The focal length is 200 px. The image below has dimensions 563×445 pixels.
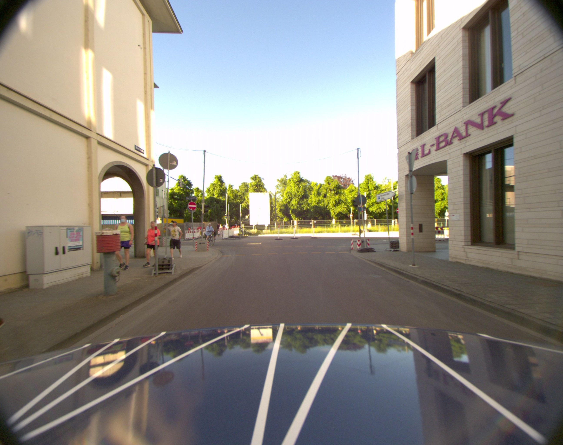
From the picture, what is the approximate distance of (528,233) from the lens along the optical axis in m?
4.84

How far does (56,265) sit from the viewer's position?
4.67 metres

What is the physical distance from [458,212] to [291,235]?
21650 mm

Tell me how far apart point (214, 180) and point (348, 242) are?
27.4 meters

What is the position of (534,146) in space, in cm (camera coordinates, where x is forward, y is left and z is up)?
(467, -595, 184)

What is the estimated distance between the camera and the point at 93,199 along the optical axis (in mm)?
6106

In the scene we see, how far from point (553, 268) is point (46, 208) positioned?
12.1 m

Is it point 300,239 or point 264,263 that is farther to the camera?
point 300,239

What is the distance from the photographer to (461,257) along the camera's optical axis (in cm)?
658

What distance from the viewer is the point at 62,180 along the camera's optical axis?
209 inches

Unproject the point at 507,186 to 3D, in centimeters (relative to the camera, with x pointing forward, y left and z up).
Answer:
(646, -735, 126)

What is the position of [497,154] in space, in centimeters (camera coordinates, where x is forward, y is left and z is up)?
(570, -620, 203)

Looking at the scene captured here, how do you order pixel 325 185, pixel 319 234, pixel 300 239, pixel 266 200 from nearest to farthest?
pixel 300 239 → pixel 319 234 → pixel 266 200 → pixel 325 185

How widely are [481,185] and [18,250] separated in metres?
12.3

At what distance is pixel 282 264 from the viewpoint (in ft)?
26.3

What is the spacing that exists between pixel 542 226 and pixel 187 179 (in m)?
39.5

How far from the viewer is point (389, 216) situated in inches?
2037

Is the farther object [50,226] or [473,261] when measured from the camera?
[473,261]

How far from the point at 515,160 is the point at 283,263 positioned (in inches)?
293

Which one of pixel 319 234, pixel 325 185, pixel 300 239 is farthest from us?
pixel 325 185

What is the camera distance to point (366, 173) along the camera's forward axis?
37.0 meters

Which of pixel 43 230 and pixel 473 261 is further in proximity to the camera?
pixel 473 261

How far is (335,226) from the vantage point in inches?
1395
